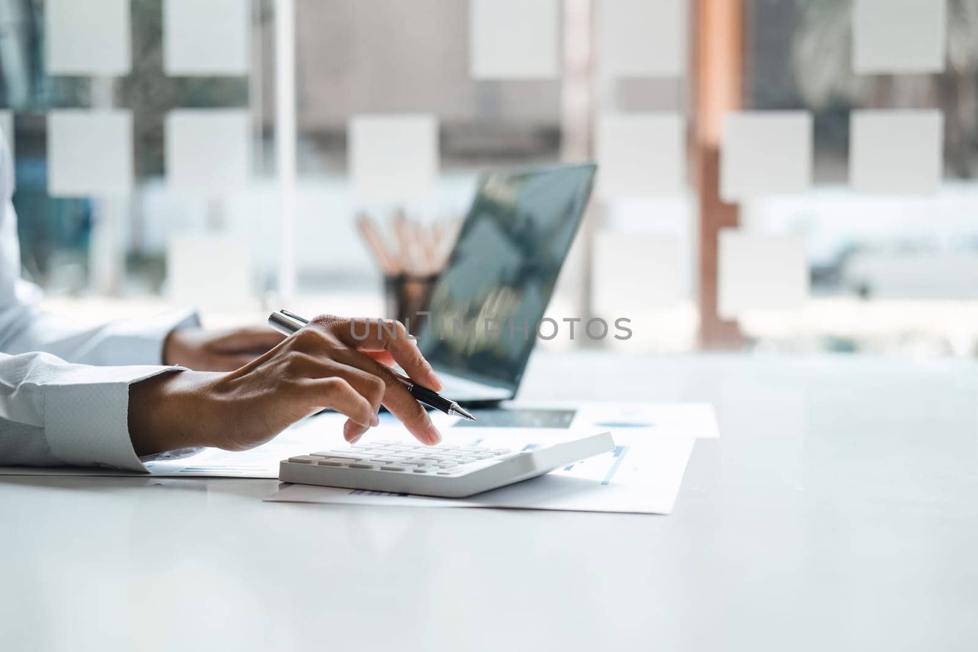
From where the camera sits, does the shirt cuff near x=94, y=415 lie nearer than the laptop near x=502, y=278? yes
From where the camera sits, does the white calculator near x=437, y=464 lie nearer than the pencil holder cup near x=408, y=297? yes
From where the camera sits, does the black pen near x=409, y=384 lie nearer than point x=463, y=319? yes
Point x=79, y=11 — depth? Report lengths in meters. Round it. Estimated at 1.62 m.
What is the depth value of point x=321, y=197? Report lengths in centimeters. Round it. About 164 cm.
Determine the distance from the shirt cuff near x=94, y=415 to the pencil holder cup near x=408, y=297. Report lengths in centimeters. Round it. Around 55 cm.
